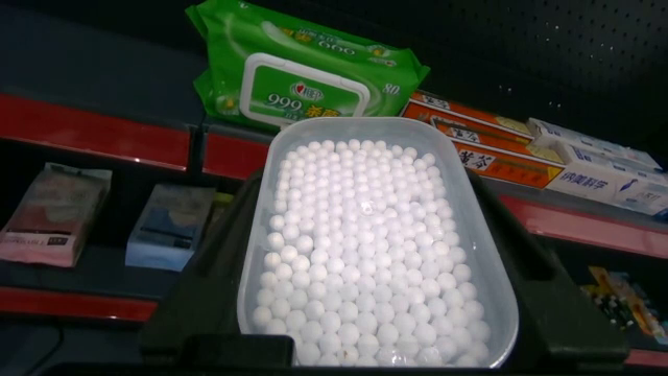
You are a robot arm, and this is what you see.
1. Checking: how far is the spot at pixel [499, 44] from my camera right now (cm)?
It's roughly 58.2 cm from the lens.
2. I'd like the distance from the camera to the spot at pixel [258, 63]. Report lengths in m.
Somewhere near 0.291 m.
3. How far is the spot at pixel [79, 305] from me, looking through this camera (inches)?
Around 23.8 in.
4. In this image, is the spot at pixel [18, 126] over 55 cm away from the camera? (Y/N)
N.
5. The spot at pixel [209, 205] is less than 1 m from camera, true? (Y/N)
Y.
